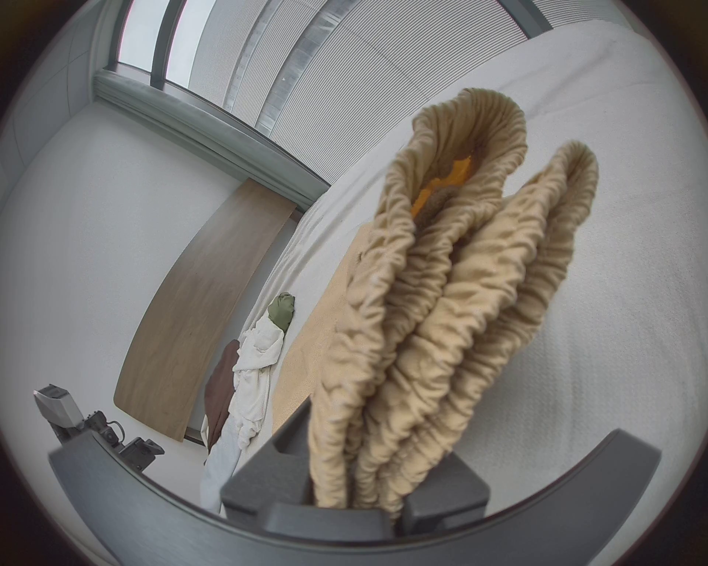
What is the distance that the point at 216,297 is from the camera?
0.820 meters

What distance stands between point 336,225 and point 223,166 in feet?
3.875

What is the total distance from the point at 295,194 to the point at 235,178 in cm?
46.7

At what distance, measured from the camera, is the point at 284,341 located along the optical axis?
1.128 feet

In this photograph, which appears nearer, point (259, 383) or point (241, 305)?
point (259, 383)

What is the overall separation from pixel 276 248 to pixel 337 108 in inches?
33.58

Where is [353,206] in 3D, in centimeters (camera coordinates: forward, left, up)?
(40.7, 0.0, 17.2)

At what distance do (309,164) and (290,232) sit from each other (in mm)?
452

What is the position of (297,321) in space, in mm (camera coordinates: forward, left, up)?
(340, 103, -68)

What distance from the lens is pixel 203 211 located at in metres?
0.921

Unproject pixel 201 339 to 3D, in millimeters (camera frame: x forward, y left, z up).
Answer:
(728, 711, -258)

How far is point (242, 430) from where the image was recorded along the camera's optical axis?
0.851 ft

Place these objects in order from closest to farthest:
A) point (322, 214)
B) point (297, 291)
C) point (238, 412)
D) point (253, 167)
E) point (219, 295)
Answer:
point (238, 412) → point (297, 291) → point (322, 214) → point (219, 295) → point (253, 167)

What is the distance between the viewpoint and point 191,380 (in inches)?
25.40

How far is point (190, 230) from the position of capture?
855mm

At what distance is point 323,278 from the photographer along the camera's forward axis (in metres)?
0.333

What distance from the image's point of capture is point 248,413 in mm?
259

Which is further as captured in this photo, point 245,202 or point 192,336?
point 245,202

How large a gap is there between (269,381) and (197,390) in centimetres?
72.8

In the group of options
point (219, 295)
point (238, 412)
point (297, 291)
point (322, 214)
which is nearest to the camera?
point (238, 412)

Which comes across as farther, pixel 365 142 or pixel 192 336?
pixel 365 142

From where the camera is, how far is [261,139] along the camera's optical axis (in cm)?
90.3

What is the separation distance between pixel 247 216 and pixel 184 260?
0.437 meters
